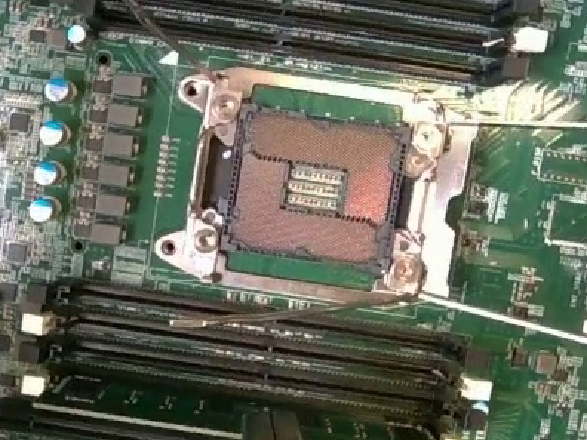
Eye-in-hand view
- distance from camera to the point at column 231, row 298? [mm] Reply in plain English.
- Close to 207 mm.
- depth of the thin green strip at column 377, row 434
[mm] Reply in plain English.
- That's 197 mm.
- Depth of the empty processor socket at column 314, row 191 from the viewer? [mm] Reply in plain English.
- Maybe 207 mm.
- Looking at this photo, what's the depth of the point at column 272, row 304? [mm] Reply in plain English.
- Roughly 209 mm from the viewpoint.
